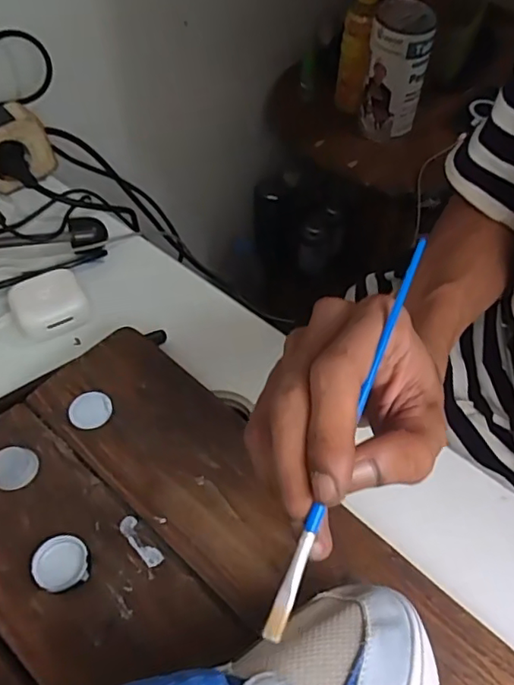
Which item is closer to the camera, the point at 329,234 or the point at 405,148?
the point at 405,148

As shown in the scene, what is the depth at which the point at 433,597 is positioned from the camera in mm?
311

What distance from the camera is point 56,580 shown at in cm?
31.8

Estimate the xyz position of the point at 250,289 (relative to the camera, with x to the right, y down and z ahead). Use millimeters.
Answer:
(-7, -103, 1150)

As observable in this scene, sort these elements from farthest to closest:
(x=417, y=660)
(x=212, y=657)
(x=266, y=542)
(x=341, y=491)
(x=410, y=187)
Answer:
(x=410, y=187), (x=266, y=542), (x=212, y=657), (x=417, y=660), (x=341, y=491)

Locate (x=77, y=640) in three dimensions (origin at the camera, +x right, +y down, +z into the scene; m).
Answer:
(-0.095, 0.161, 0.307)

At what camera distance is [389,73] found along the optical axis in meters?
0.807

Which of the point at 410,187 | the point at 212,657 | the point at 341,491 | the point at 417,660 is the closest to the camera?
the point at 341,491

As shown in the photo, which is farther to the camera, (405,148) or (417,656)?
(405,148)

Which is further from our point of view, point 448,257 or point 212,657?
point 448,257

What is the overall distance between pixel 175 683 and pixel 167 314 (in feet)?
1.037

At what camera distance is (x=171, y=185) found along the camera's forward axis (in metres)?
1.017

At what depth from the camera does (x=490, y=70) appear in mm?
957

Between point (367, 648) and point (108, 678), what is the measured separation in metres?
0.149

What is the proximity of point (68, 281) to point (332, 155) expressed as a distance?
20.72 inches

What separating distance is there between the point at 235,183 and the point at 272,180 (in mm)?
77

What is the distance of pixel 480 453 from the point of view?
399 mm

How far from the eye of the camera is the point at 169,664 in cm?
29.8

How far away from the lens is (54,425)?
1.269 feet

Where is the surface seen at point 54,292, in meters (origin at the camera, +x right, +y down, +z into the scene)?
(-0.157, -0.038, 0.471)

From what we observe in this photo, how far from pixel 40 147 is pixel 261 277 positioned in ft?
2.037

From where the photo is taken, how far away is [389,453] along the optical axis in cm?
21.1

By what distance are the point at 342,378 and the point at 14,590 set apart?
239mm
